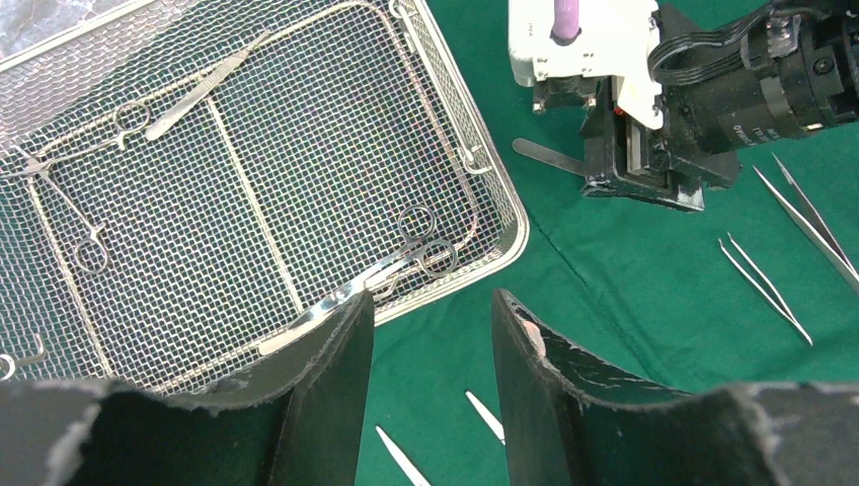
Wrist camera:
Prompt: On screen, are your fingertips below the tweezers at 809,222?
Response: yes

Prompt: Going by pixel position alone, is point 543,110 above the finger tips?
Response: yes

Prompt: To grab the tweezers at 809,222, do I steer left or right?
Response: right

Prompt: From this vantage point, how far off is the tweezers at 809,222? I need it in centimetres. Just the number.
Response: 32.0

